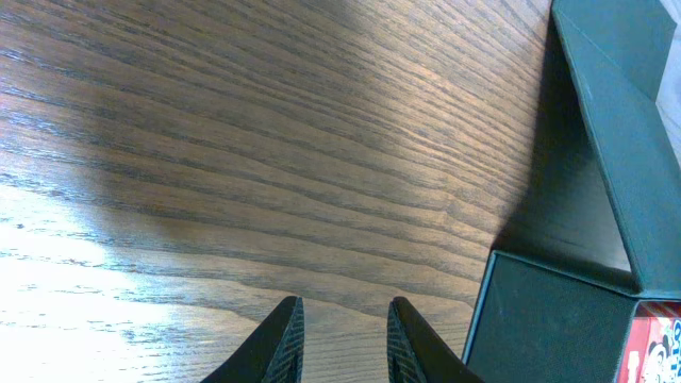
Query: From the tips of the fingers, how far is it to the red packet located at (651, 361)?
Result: 20.2cm
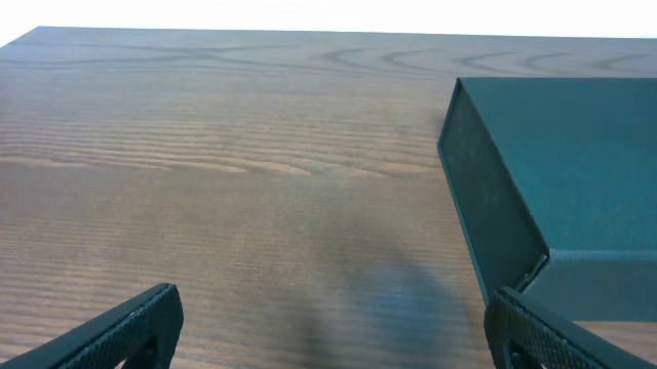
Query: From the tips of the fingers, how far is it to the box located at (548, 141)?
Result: 20.6cm
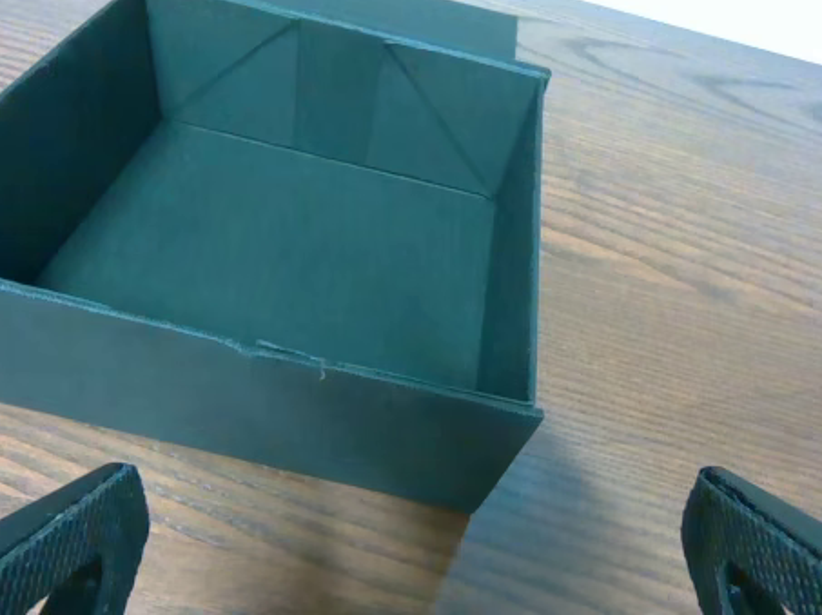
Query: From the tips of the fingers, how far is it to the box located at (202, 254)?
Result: 20.8cm
